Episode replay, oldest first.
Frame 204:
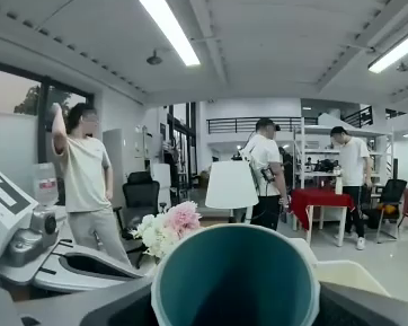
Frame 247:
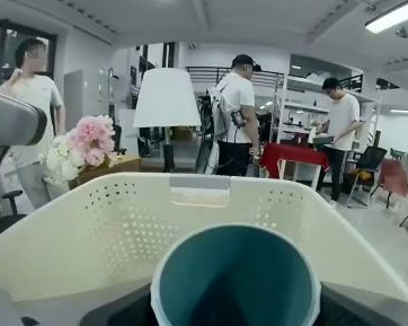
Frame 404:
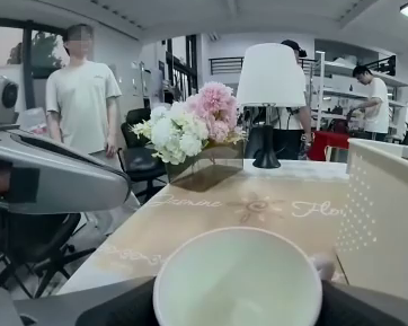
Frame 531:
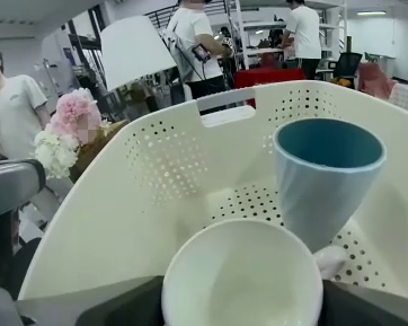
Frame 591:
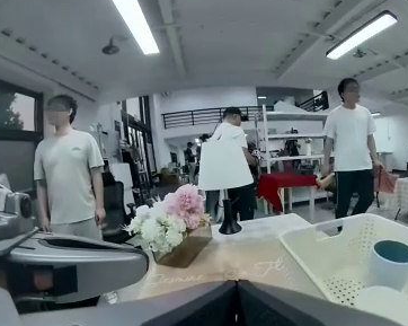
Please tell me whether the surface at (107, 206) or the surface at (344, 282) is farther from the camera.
surface at (107, 206)
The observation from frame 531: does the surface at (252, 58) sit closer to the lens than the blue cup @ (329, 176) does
No
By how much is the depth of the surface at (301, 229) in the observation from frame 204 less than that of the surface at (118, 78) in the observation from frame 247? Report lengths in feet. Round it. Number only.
2
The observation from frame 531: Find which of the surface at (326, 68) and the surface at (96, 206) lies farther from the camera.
surface at (326, 68)
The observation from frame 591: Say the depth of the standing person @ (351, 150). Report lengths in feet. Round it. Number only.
4
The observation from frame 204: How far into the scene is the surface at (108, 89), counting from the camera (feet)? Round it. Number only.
10
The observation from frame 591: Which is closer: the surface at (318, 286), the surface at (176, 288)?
surface at (318, 286)
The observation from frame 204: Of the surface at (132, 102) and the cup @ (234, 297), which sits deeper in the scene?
surface at (132, 102)
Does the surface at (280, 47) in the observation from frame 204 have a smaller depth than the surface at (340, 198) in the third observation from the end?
No
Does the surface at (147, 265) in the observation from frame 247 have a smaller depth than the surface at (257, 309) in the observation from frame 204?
No
